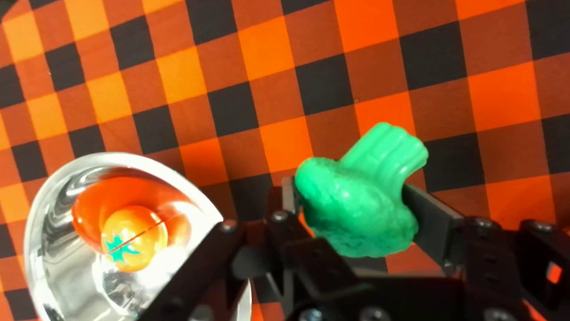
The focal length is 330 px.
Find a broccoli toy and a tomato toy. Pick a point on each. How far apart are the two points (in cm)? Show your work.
Broccoli toy: pixel (356, 205), depth ≈ 13.1 cm
Tomato toy: pixel (134, 240), depth ≈ 28.2 cm
Offset across the image ≈ 16.6 cm
Depth offset = 28.2 - 13.1 = 15.1 cm
Total distance = sqrt(offset across the image^2 + depth offset^2) = sqrt(16.6^2 + 15.1^2) = 22.4 cm
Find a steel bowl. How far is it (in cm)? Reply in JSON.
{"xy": [38, 249], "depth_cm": 27.2}
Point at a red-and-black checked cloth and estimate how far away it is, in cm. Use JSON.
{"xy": [187, 84], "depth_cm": 28.9}
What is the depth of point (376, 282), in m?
0.093
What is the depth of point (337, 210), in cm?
13.4
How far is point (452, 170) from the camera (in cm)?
24.7
